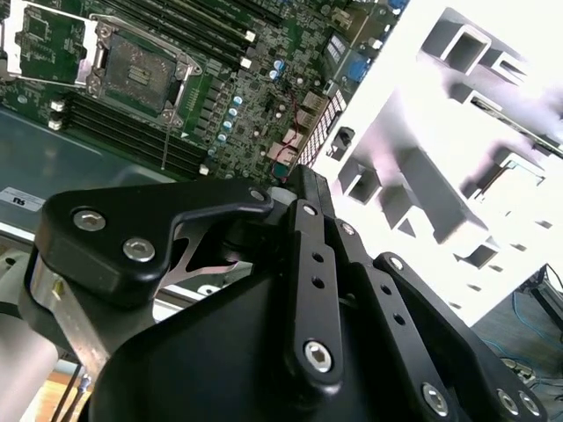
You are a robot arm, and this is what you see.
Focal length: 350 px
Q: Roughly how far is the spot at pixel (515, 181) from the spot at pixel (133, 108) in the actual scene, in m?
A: Around 0.400m, point to point.
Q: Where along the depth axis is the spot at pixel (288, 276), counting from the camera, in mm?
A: Roughly 85mm from the viewpoint.
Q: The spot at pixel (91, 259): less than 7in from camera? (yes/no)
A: Yes
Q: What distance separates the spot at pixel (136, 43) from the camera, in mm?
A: Depth: 306mm.
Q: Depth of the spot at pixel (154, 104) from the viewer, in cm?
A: About 33.3cm from the camera.
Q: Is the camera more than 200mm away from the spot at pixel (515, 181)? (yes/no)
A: Yes
